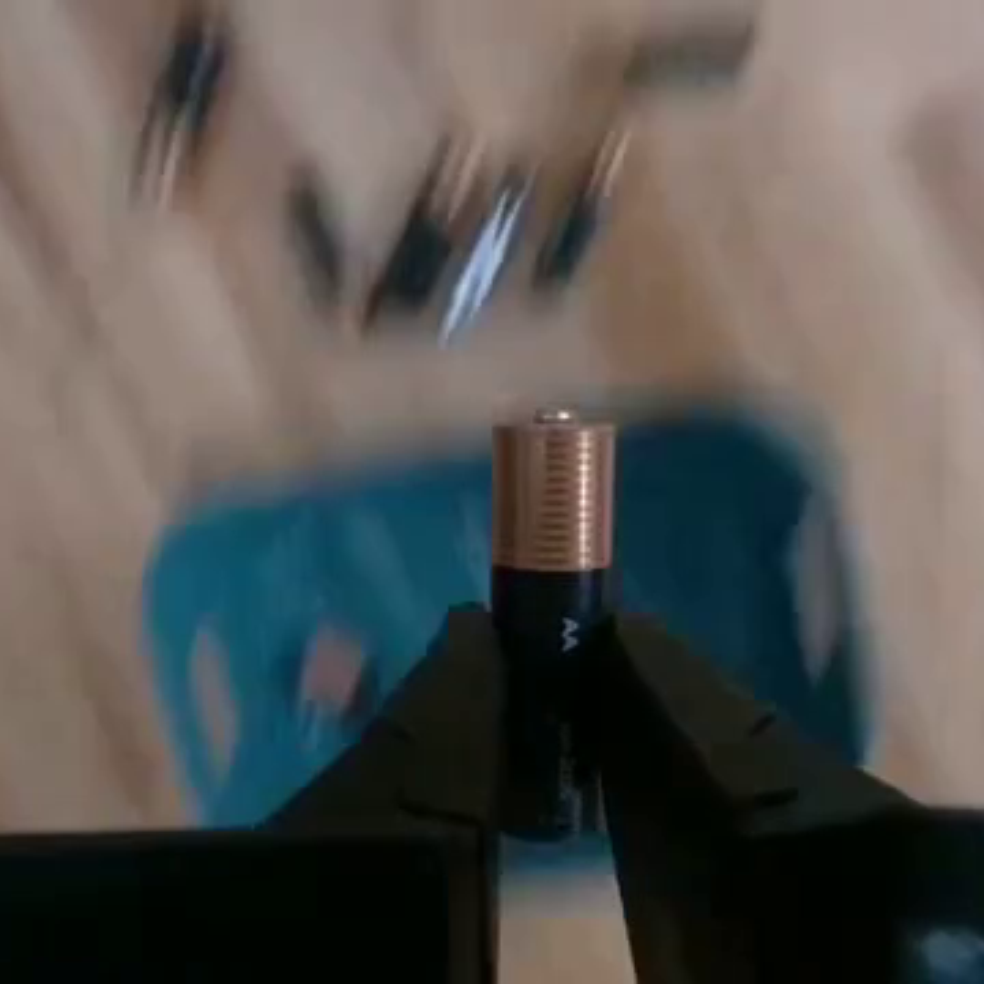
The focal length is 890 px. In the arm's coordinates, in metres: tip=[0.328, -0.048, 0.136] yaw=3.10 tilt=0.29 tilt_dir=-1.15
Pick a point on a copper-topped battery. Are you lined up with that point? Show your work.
Copper-topped battery: at (550, 528)
Where the gripper would land: (550, 646)
Gap right in the picture ≈ 0.000 m
Gap up in the picture ≈ 0.016 m
Picture right, in the arm's axes = (cos(yaw), sin(yaw)) = (cos(3.10), sin(3.10)) = (-0.999, 0.042)
Picture up, in the arm's axes = (-sin(yaw), cos(yaw)) = (-0.042, -0.999)
Move = gap right · picture right + gap up · picture up = 0.000 · (-0.999, 0.042) + 0.016 · (-0.042, -0.999) = (-0.001, -0.016) m
Target = tip + move = (0.328, -0.048) + (-0.001, -0.016) = (0.327, -0.064) m
Length of the move = √((-0.001)² + (-0.016)²) = 0.016 m
Lined up (within 0.02 m)? 0.016 < 0.02, so yes
